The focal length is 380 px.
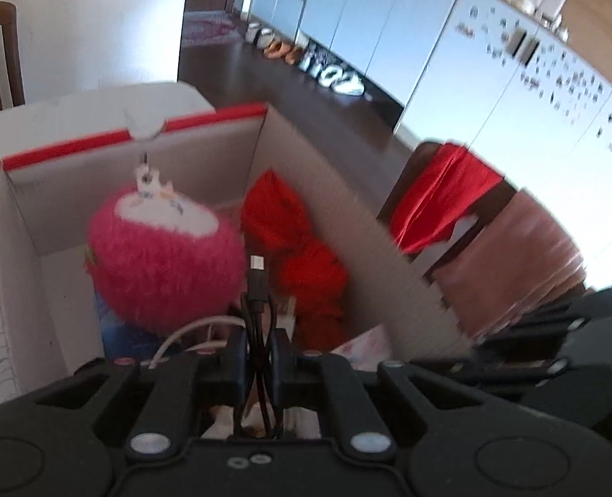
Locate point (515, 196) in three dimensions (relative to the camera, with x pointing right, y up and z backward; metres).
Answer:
(0.301, 0.073, -0.471)

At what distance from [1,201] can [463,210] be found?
0.542m

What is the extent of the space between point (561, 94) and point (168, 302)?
5.474 ft

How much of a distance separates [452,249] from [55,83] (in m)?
1.167

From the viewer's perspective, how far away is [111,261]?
169mm

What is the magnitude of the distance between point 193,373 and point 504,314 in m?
0.531

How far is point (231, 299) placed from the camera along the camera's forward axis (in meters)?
0.213

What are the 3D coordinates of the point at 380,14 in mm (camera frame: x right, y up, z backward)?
(439, 1253, -1715)

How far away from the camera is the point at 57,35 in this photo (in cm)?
77.8

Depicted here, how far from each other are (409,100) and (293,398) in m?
2.002

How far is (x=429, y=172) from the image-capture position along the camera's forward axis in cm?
52.4

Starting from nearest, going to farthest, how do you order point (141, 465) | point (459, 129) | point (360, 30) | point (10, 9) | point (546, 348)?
point (141, 465)
point (546, 348)
point (10, 9)
point (459, 129)
point (360, 30)

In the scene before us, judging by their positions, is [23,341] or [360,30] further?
[360,30]

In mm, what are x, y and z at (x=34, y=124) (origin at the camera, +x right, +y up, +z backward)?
(-315, 149, -338)

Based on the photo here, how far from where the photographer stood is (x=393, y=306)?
0.230 metres

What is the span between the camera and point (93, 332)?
231 millimetres

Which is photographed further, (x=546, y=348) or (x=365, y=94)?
(x=365, y=94)

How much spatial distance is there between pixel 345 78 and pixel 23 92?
5.884ft

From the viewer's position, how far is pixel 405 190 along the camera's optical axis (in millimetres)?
566

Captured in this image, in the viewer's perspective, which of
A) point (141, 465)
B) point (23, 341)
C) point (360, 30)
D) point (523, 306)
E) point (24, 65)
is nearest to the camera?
point (141, 465)

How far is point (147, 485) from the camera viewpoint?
47 millimetres

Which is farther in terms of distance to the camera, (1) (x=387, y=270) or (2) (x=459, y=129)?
(2) (x=459, y=129)

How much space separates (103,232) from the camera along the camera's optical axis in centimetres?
17.3
